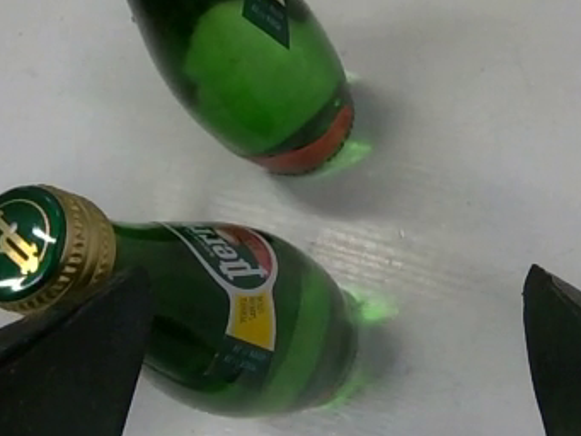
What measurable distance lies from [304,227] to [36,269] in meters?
0.197

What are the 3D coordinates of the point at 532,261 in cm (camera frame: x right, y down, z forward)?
(10.6, 1.9, 28.5)

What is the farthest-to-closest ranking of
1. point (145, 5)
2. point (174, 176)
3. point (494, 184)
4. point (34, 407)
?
point (174, 176) > point (494, 184) > point (145, 5) > point (34, 407)

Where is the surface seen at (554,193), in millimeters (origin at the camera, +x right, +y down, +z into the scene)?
(118, -11, 289)

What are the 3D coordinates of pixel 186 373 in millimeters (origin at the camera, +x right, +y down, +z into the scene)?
(-28, 43, 187)

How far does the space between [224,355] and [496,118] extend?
0.608 feet

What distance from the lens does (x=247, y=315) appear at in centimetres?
19.6

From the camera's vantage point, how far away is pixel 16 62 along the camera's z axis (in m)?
0.419

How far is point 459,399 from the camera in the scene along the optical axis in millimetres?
280

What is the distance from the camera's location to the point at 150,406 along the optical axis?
0.327 meters

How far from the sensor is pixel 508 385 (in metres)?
0.274

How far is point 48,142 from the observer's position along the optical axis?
39.3 centimetres

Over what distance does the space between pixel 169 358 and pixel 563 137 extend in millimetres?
207

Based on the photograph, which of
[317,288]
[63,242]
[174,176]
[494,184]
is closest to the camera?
[63,242]

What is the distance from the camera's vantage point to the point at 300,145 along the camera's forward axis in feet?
0.949

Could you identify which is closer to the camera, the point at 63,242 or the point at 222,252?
the point at 63,242

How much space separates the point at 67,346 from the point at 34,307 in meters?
0.029

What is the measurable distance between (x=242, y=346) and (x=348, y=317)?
104mm

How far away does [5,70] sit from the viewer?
0.419 m

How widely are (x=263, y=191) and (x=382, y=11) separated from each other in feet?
0.370

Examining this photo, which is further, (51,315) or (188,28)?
(188,28)

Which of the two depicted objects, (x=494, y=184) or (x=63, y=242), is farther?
(x=494, y=184)

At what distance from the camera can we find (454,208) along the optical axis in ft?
0.994
